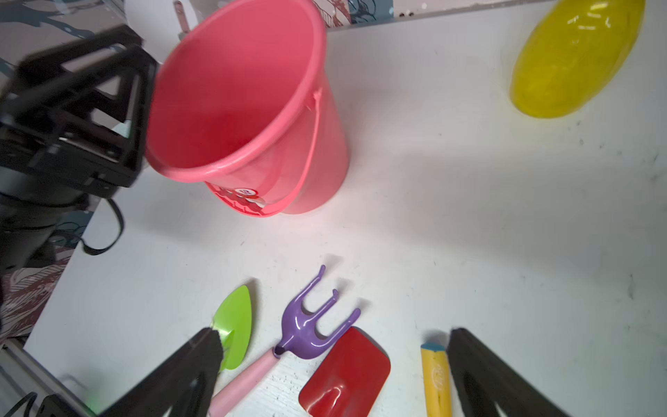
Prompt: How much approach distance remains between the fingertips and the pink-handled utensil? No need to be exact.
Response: 125 mm

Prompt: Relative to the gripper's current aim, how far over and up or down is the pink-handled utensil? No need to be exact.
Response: left 41 mm; down 181 mm

